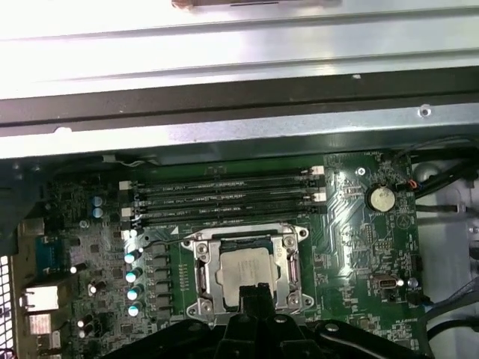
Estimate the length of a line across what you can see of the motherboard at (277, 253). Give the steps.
Actual size ~ 30.4 cm
Opposite edges: (36, 260), (418, 250)
Size in pixels = sqrt((418 - 36)**2 + (260 - 250)**2) = 382 px
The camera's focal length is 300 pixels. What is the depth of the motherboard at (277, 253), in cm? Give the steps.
Distance from the camera = focal length * actual size / size in pixels = 300 * 30.4 / 382 = 23.9 cm
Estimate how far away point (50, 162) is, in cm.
17.6
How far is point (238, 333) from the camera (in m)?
0.099
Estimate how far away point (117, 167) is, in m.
0.233
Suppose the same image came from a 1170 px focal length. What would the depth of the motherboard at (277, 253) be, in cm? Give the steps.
Distance from the camera = focal length * actual size / size in pixels = 1170 * 30.4 / 382 = 93.1 cm
